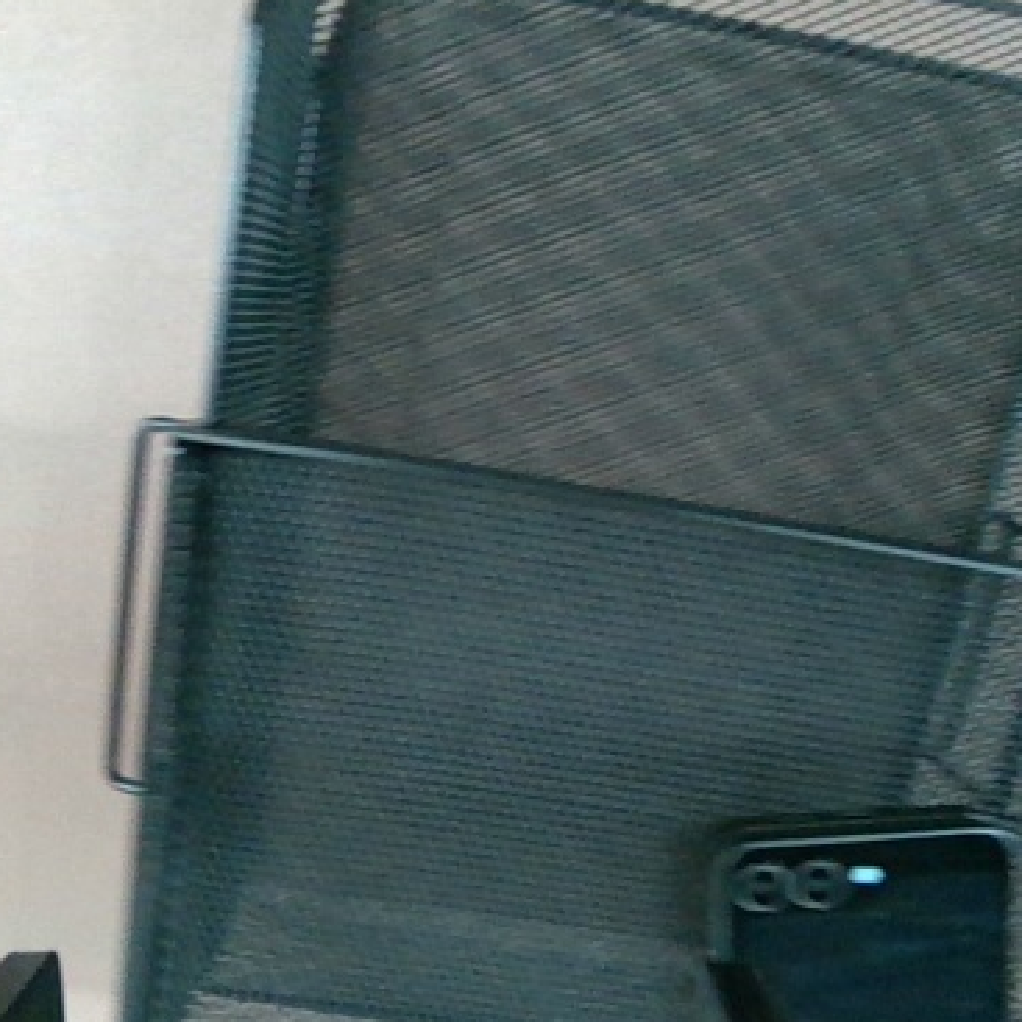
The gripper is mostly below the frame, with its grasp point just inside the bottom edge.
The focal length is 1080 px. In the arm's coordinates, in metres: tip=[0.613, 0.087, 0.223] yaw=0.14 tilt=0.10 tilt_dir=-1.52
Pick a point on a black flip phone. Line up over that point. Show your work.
Black flip phone: pixel (873, 923)
Spot straight below the gripper: (428, 633)
Error right in the image ≈ 0.109 m
Error up in the image ≈ -0.040 m
Image right, in the arm's axes = (cos(yaw), sin(yaw)) = (cos(0.14), sin(0.14)) = (0.990, 0.140)
Image up, in the arm's axes = (-sin(yaw), cos(yaw)) = (-0.140, 0.990)
Move = error right · image right + error up · image up = 0.109 · (0.990, 0.140) + (-0.040) · (-0.140, 0.990) = (0.114, -0.024) m
New position = tip + move = (0.613, 0.087) + (0.114, -0.024) = (0.727, 0.063) m
Length of the move = √(0.114² + (-0.024)²) = 0.116 m
Lined up before the move (within 0.02 m)? 0.116 ≥ 0.02, so no
